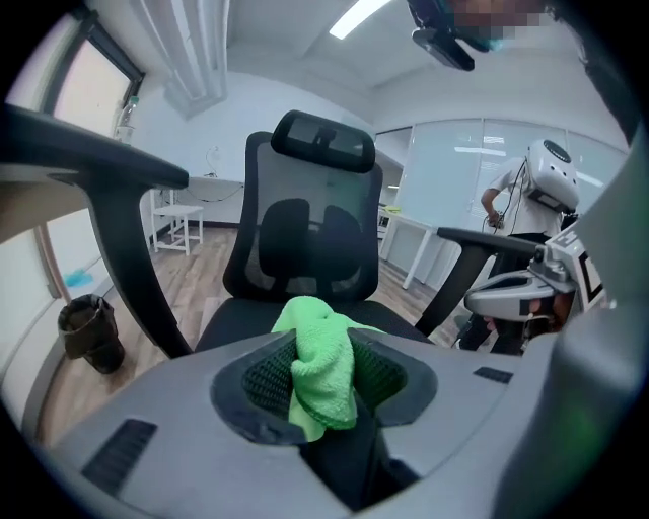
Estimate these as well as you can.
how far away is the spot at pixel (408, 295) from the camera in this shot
Roughly 60.9 in.
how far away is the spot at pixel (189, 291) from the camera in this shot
Roughly 32.7 in.
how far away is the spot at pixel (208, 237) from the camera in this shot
Roughly 69.1 in.
